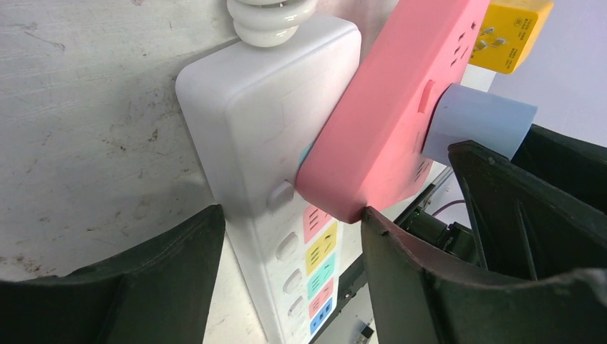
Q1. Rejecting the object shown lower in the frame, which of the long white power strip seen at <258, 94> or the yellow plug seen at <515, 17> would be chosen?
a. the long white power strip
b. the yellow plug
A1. b

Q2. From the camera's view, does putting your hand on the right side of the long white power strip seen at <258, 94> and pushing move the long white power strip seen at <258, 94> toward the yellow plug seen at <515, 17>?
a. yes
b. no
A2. b

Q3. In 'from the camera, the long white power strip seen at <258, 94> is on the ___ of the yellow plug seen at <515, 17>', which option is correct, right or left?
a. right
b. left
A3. b

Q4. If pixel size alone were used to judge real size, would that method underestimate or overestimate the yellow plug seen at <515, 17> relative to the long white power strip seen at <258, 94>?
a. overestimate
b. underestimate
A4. b

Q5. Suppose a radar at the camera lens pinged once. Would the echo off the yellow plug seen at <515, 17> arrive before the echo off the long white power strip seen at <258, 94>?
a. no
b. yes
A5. a

